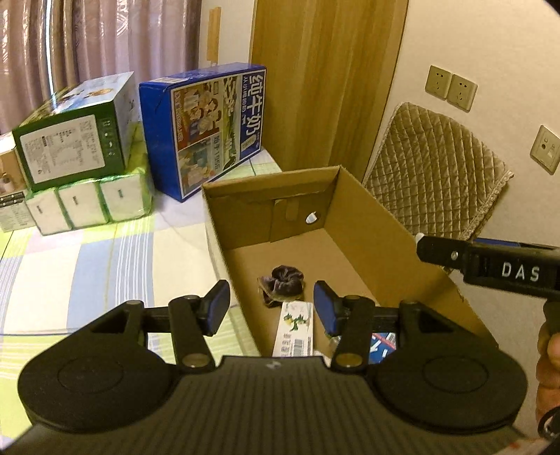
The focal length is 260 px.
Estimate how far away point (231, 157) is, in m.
0.563
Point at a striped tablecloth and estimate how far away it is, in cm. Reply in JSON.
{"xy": [104, 273], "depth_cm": 34.1}
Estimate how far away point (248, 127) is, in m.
0.567
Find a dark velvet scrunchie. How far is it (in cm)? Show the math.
Location: (284, 278)
Opposite edges: (262, 291), (304, 278)
Apparent span = √((304 − 262)² + (291 − 278)²) = 44 px
True span ≈ 5.8 cm
Distance from the camera = focal length × true span / apparent span = 260 × 5.8 / 44 = 34.3 cm
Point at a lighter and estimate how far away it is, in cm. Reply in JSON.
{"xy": [434, 250], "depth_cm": 14.3}
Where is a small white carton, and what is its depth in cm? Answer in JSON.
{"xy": [296, 327], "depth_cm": 26.7}
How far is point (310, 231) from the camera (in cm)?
45.6
